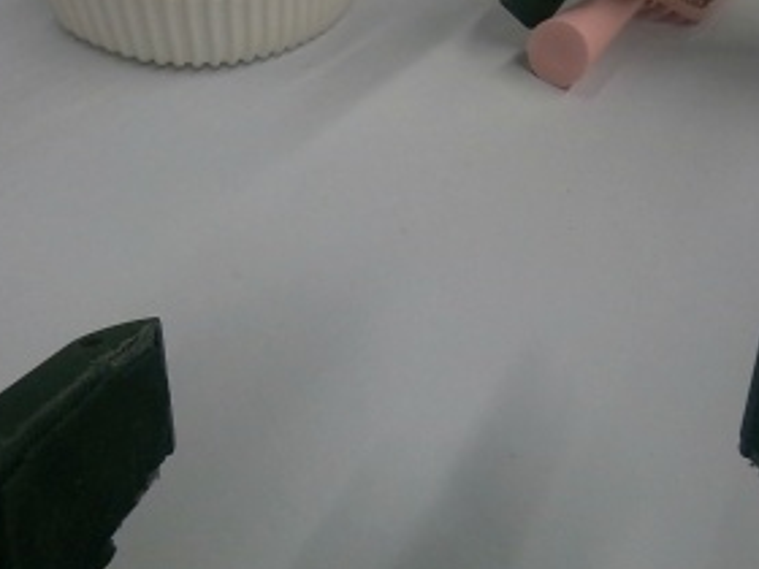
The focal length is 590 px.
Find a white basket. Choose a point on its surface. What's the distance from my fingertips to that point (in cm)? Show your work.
Where the fingertips would meet: at (454, 340), depth ≈ 11.4 cm
White basket: at (166, 20), depth ≈ 22.5 cm
Ahead = object depth − fingertip depth = 22.5 − 11.4 = 11.1 cm
Right of the fingertips ≈ -10.1 cm
Down from the fingertips ≈ -11.6 cm
Total distance = √(ahead² + right² + down²) = √(11.1² + (-10.1)² + (-11.6)²) = 19.0 cm
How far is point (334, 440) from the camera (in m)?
0.16
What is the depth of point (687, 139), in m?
0.27
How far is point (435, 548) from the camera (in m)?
0.15
